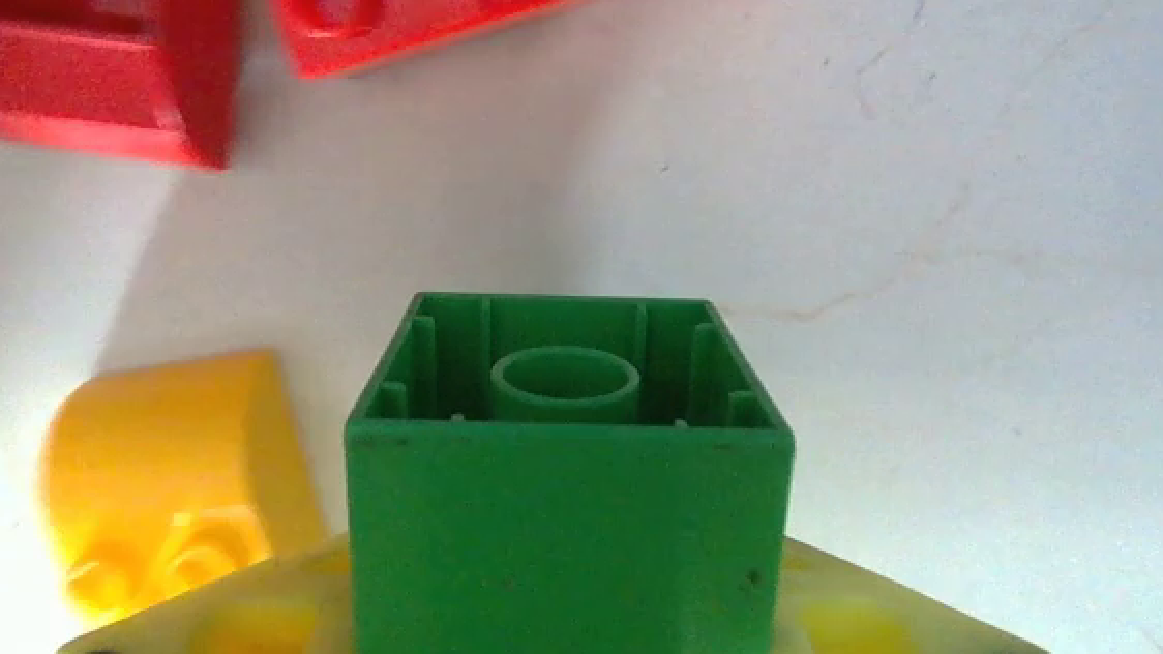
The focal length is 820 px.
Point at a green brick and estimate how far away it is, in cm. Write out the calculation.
Position in the image: (572, 462)
Opposite edges: (352, 533), (781, 533)
Size in pixels = 781 - 352 = 429 px
True size ≈ 3.2 cm
Depth = focal length × true size / size in pixels = 820 × 3.2 / 429 = 6.1 cm
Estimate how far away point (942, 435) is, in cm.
12.1
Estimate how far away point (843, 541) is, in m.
0.126
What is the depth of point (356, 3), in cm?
9.0
